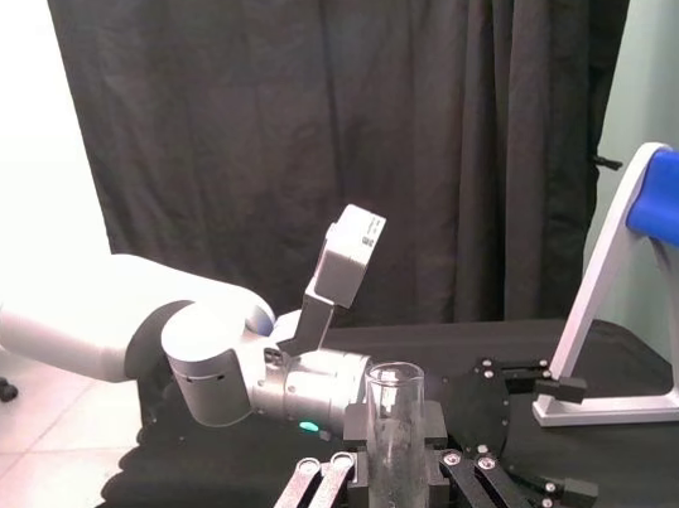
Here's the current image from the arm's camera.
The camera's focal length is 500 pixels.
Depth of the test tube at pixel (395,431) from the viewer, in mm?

Estimated at 145 mm.

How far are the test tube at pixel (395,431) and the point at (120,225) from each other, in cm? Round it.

131 cm or so.

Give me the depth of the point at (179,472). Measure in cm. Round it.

About 46 cm.

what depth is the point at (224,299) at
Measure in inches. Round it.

Maybe 15 in.

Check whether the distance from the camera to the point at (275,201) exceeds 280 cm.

Nope

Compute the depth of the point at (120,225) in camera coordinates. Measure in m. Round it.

I'd estimate 1.31 m.

